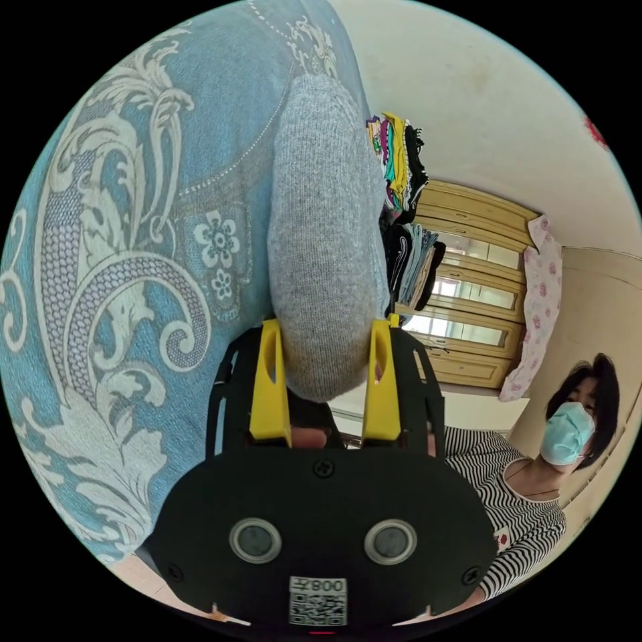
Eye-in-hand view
1. How far into the scene is the surface at (x=386, y=435), counting from the camera?
a. 6.1 cm
b. 9.9 cm
a
2. From this vantage point, how far off is the surface at (x=188, y=205)?
a. 3.9 cm
b. 6.6 cm
b
3. Any idea how far the surface at (x=279, y=435) is from the surface at (x=386, y=435)?
a. 2.1 cm
b. 4.0 cm
b
4. Tell me the distance from the viewpoint to the surface at (x=400, y=180).
a. 48.7 cm
b. 91.2 cm
c. 26.0 cm
a
